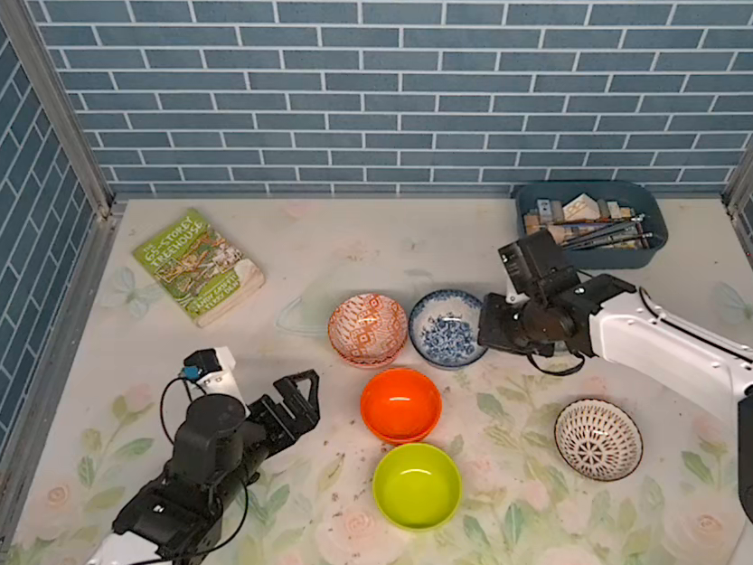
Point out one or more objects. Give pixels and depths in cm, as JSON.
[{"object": "plain orange bowl", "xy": [400, 406], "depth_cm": 93.4}]
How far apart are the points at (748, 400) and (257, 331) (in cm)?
73.4
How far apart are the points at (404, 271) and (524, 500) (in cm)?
41.6
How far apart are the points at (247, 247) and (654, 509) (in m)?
0.74
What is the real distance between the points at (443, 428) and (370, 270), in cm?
30.8
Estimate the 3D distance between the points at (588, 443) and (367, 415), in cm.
30.6
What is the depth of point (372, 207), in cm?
122.5
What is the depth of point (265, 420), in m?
0.74
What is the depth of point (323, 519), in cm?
86.2
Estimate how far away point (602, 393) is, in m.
0.98
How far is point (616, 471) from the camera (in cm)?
88.1
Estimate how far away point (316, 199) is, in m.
1.26
